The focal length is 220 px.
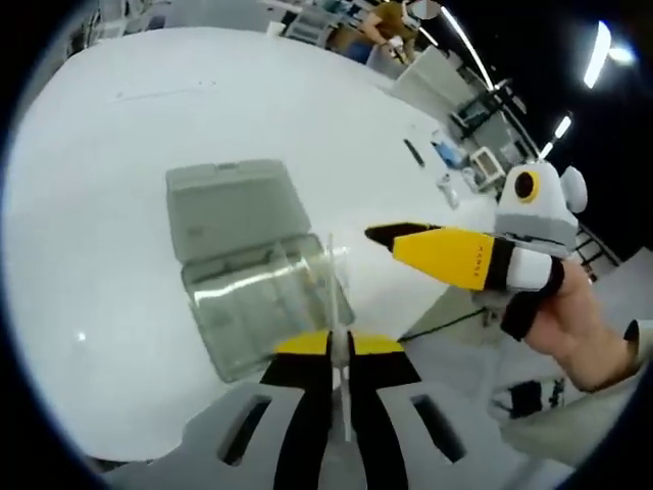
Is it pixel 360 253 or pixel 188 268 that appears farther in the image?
pixel 360 253

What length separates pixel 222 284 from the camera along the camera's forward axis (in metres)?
0.220

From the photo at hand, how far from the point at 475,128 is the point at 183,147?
2.178m

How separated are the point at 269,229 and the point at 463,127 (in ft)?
6.681

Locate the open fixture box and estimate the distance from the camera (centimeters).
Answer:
(260, 306), 23.4 centimeters

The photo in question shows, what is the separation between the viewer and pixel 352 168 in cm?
43.4

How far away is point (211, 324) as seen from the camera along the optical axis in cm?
19.4

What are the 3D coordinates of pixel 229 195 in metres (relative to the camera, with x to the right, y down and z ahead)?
(-0.133, -0.053, 0.243)

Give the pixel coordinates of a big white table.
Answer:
(122, 112)

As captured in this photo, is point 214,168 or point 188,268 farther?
point 214,168

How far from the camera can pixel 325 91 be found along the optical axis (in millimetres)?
547

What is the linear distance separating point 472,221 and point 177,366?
94.5cm

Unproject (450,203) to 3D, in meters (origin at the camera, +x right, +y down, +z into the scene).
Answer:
(0.386, -0.116, 0.655)

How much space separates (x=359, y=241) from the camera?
359 millimetres

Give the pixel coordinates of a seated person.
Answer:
[382, 18]

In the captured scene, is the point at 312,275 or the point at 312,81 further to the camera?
the point at 312,81

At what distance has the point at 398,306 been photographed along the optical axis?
346 millimetres

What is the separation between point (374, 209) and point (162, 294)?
1.235 feet

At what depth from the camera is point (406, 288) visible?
1.230ft

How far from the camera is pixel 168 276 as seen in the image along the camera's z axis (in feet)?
0.613
